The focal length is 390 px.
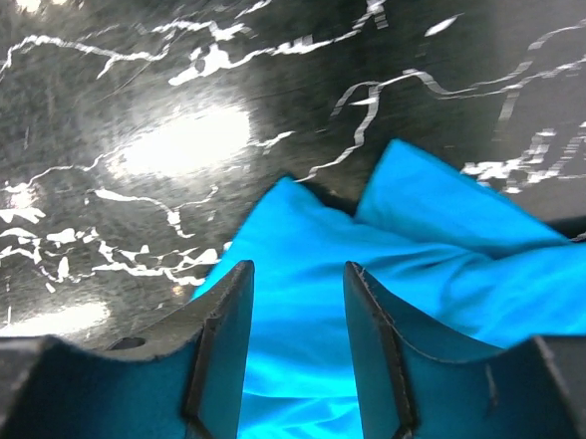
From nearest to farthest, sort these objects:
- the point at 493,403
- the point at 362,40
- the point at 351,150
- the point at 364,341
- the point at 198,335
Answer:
the point at 493,403 → the point at 198,335 → the point at 364,341 → the point at 362,40 → the point at 351,150

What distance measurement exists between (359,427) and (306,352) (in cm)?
7.7

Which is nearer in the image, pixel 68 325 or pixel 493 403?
pixel 493 403

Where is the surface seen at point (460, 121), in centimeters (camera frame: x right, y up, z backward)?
(7.7, 4.5, -17.5)

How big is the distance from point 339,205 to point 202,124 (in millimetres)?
75

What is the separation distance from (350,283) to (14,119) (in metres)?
0.17

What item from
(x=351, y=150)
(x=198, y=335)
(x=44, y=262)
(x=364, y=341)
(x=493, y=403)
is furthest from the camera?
(x=44, y=262)

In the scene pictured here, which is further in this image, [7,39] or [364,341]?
[7,39]

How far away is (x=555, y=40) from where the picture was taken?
16.0 centimetres

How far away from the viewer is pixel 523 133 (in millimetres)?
177

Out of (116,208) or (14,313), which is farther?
(14,313)

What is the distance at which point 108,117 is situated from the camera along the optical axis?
179mm

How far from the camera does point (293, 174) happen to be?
7.40 inches

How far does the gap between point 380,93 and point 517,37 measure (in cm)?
6.1

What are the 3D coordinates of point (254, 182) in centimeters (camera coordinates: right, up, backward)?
(-1.9, 1.8, -19.0)

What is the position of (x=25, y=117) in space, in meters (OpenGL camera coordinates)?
(-0.122, 0.047, -0.179)

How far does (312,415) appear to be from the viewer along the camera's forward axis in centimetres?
22.7

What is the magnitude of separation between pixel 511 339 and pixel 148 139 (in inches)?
7.97

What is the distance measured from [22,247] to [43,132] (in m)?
0.07

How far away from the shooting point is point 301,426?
0.794 feet

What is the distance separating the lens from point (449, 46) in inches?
6.39

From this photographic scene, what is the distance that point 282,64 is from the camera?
0.17 m

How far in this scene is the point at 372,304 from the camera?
3.90 inches
